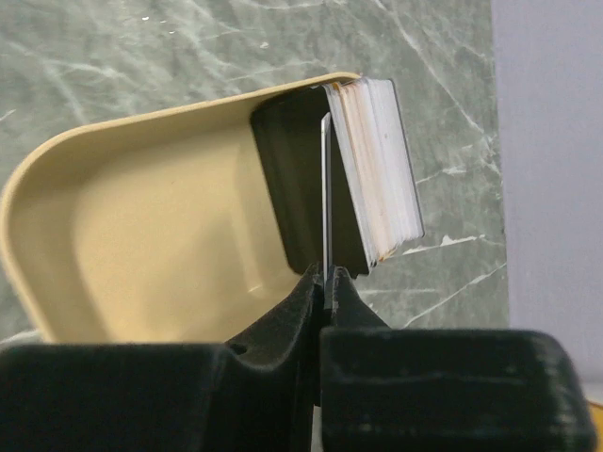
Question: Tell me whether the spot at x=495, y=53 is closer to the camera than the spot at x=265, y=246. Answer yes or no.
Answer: no

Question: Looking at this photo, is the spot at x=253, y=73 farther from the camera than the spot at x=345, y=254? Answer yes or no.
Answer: yes

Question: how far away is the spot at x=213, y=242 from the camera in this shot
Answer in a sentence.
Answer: The camera sees the spot at x=213, y=242 at a depth of 21 cm.

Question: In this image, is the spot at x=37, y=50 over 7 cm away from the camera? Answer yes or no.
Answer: yes

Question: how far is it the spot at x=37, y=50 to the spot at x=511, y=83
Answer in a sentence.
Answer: Taking depth into account, the spot at x=37, y=50 and the spot at x=511, y=83 are 36 cm apart.

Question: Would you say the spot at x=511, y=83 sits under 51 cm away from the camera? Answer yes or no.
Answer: yes

